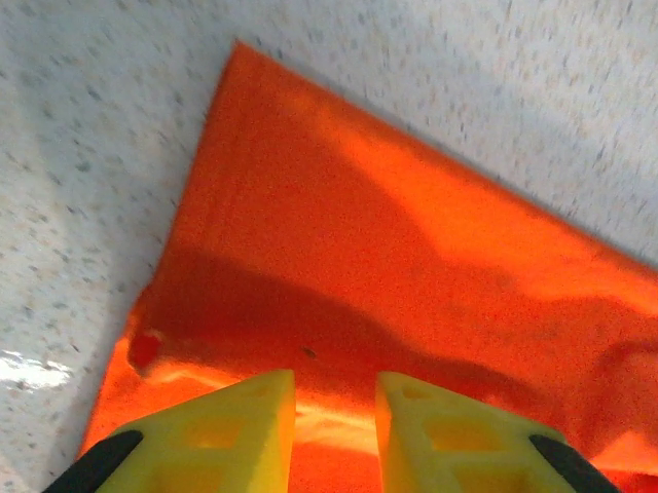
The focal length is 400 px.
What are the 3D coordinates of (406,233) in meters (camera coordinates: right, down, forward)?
(0.037, -0.006, 0.189)

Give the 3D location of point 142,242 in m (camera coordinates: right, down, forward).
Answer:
(-0.071, -0.001, 0.152)

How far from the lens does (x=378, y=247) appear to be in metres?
0.185

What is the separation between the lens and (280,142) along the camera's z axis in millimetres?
159

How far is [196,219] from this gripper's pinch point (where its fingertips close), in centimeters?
8.7

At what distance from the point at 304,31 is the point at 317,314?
0.119 m

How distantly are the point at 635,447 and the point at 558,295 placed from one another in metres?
0.124

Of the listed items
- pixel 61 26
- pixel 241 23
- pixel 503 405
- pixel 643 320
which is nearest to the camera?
pixel 61 26

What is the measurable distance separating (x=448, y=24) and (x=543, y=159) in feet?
0.298

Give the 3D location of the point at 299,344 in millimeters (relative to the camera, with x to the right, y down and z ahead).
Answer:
(-13, 43, 175)

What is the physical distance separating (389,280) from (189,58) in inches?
4.96

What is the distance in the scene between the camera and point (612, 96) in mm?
232

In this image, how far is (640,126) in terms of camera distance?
0.245 m

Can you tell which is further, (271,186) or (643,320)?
(643,320)

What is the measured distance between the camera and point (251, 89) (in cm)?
14.3

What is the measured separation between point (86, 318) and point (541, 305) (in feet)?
0.752

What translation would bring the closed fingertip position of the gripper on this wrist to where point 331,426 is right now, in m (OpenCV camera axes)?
(0.000, 0.051, 0.094)

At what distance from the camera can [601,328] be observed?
0.255 meters

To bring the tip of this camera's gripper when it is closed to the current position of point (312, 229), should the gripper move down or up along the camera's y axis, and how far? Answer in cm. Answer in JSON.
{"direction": "up", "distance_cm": 4.1}

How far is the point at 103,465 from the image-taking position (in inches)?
2.23

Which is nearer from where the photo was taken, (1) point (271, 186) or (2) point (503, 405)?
(1) point (271, 186)

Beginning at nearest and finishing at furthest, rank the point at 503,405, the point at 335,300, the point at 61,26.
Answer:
the point at 61,26 < the point at 335,300 < the point at 503,405

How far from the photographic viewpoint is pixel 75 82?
0.448 feet

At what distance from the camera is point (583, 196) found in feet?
0.774

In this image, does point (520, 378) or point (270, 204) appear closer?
point (270, 204)

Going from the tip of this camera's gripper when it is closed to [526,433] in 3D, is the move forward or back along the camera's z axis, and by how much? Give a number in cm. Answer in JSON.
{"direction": "back", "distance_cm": 3.0}

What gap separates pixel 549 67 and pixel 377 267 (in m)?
0.144
